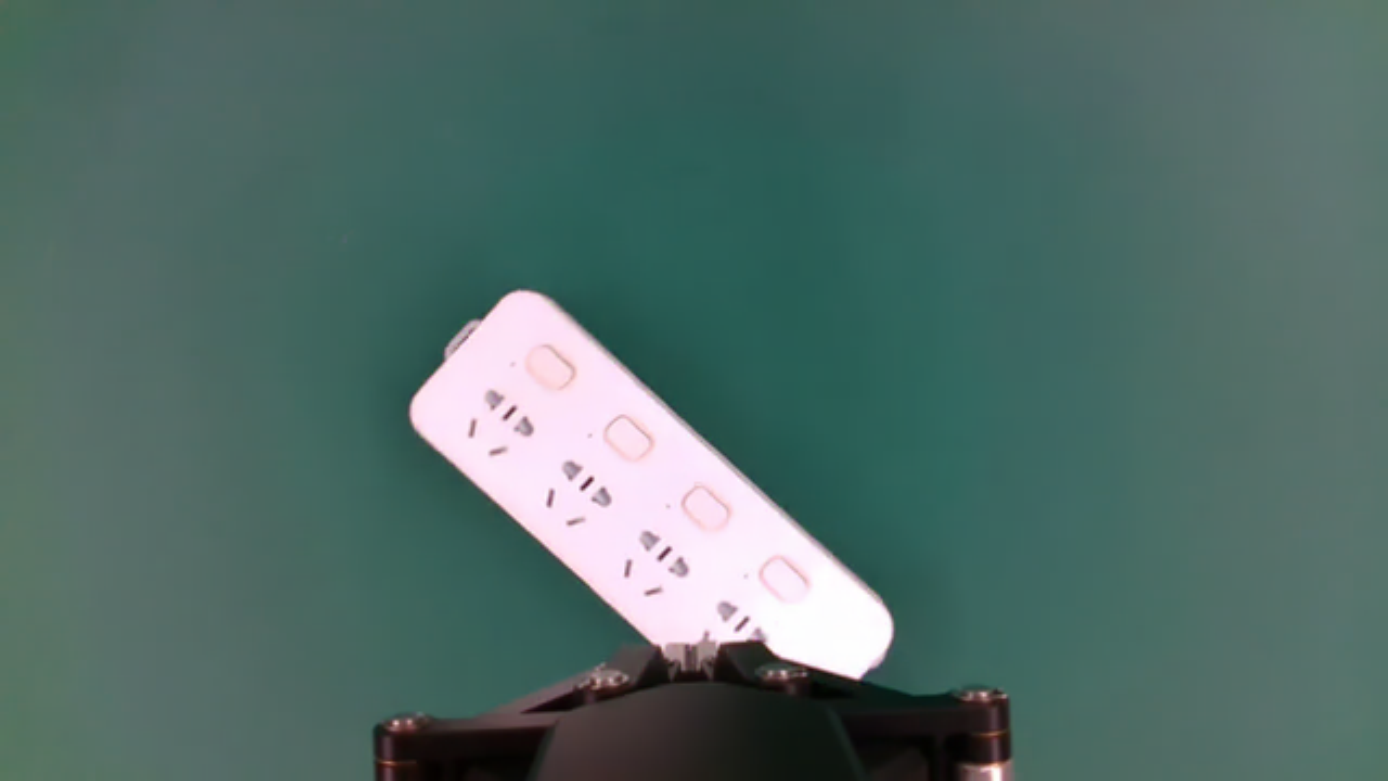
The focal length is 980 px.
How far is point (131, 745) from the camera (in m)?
0.43
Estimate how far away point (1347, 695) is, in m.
0.41
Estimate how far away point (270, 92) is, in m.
0.42
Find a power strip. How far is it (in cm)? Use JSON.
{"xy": [532, 411], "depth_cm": 39.3}
